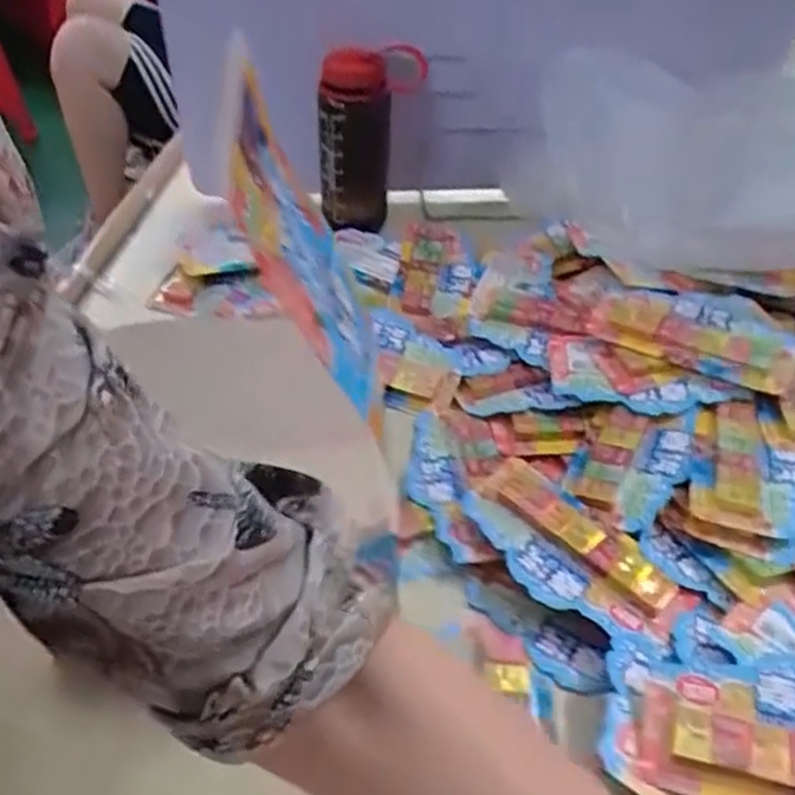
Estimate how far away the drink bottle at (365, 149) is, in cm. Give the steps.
Endpoints: (386, 45), (371, 232)
Physical size: about 17.7 cm
Size in pixels = sqrt((386 - 371)^2 + (232 - 45)^2) = 188 px
Focal length: about 760 px
Distance from the camera = focal length * physical size / size in pixels = 760 * 17.7 / 188 = 71.6 cm
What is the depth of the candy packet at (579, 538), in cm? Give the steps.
Endpoints: (468, 491), (669, 637)
Physical size: about 15.3 cm
Size in pixels = sqrt((669 - 468)^2 + (637 - 491)^2) = 248 px
Distance from the camera = focal length * physical size / size in pixels = 760 * 15.3 / 248 = 46.9 cm
